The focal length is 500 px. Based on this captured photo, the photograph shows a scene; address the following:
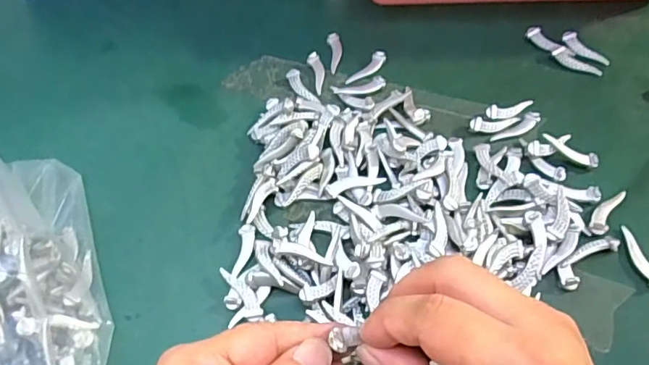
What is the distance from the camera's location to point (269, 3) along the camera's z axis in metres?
0.448

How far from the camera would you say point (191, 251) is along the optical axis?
316 mm

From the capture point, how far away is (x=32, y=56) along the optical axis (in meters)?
0.421

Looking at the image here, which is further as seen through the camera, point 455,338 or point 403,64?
point 403,64

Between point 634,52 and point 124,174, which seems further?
point 634,52

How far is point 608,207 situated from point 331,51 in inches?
8.84

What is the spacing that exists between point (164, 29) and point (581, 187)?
0.349 meters

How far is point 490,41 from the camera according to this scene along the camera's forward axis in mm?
398

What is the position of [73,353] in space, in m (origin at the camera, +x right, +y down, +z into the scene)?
(-0.139, 0.095, 0.277)

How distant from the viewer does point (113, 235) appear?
32.3 cm

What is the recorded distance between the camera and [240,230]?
31.4 cm

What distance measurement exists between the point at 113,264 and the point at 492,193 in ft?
0.793

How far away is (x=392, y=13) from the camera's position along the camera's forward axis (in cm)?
42.8

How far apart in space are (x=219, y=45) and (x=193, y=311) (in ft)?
0.730

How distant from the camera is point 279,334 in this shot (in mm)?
209

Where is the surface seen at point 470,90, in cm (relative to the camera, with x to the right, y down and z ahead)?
(10.9, -6.9, 37.4)

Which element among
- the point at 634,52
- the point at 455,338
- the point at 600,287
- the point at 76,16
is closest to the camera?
the point at 455,338

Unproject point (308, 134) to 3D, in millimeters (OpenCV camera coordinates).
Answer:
(-11, -33, 339)

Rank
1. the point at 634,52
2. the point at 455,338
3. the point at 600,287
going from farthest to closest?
1. the point at 634,52
2. the point at 600,287
3. the point at 455,338

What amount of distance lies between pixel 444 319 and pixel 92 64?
14.22 inches

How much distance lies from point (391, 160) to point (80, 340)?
0.216 meters

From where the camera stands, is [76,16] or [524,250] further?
[76,16]

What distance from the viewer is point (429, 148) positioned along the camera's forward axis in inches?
13.30
